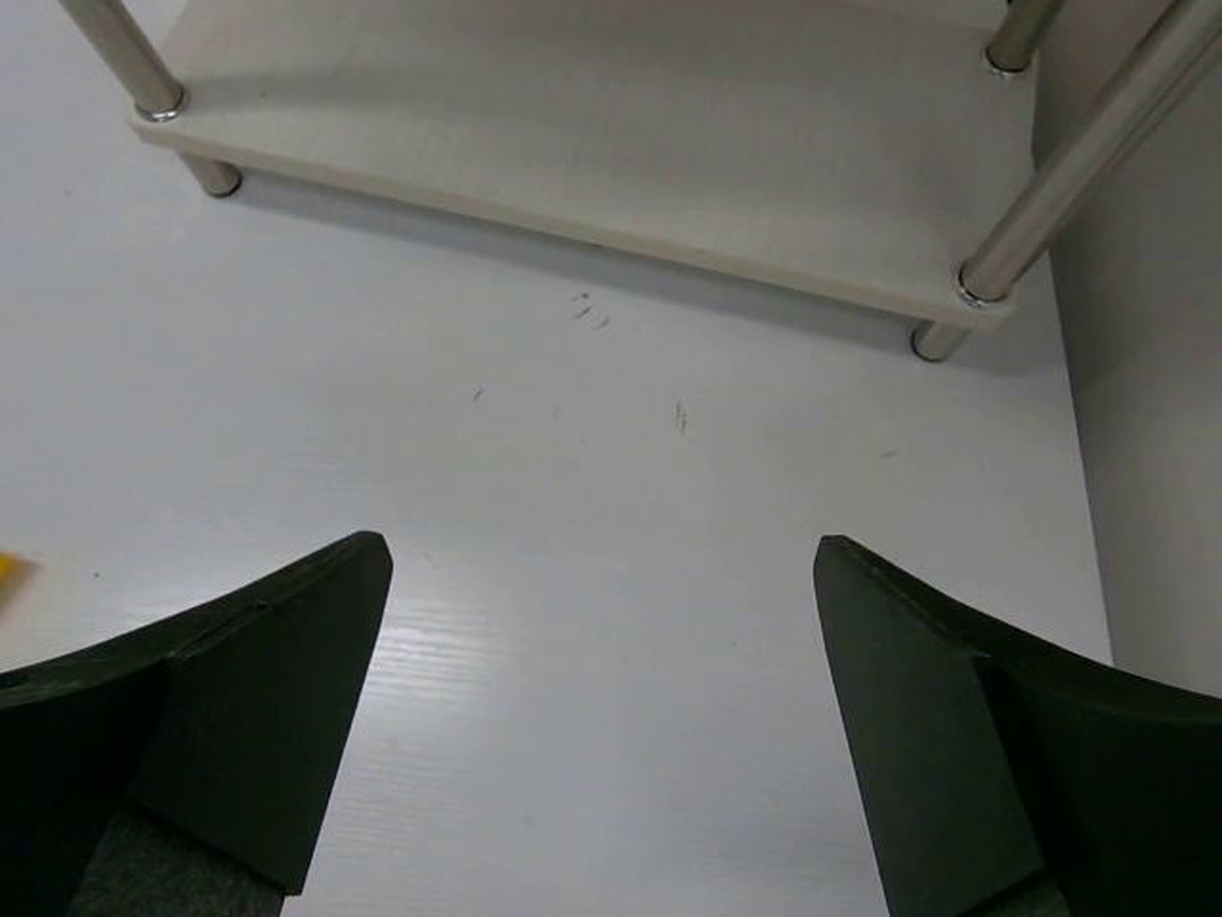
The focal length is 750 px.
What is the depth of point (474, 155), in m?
0.411
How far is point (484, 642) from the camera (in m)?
0.388
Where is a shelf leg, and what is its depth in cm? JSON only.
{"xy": [1142, 90], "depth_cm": 25.2}
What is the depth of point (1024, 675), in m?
0.078
